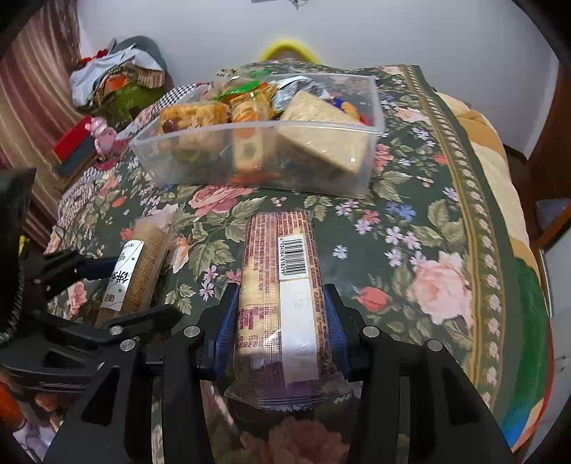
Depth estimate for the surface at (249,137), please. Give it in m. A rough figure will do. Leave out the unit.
0.16
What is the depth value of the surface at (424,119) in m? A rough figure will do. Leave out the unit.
0.24
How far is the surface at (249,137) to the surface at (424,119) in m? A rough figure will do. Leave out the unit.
0.28
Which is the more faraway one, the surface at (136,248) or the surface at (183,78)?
surface at (183,78)
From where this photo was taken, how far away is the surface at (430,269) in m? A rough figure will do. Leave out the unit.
0.13
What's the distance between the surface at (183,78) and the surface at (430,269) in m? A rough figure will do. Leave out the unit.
1.82
